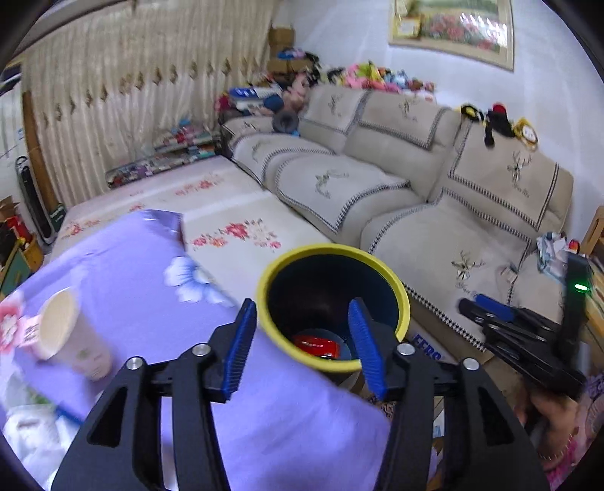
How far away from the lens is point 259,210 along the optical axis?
4.679ft

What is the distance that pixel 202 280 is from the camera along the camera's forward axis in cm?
28.9

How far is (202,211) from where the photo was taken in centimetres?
139.4

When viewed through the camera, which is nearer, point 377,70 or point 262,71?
point 377,70

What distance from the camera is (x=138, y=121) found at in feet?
5.97

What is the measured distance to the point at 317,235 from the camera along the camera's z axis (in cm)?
124.9

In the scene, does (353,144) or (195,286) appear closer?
(195,286)

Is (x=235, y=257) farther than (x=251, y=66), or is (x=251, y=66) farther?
(x=251, y=66)

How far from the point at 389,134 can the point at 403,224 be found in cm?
79.8

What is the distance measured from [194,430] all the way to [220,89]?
2.94 meters

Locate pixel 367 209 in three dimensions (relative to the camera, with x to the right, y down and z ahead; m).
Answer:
(0.299, -0.173, 0.983)

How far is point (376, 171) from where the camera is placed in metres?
1.27

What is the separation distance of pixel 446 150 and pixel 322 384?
4.544ft

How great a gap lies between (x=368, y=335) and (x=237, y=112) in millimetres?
2345

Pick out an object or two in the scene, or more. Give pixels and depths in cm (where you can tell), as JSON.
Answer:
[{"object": "paper cup", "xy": [68, 335]}, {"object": "beige sofa", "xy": [433, 204], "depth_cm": 110.3}, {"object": "red wrapper", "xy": [315, 346]}, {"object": "purple floral tablecloth", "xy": [143, 279], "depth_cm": 27.3}]

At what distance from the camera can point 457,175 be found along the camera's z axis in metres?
1.00

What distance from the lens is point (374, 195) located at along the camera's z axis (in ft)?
3.38

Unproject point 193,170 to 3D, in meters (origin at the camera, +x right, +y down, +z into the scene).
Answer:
(-0.996, -0.730, 1.924)
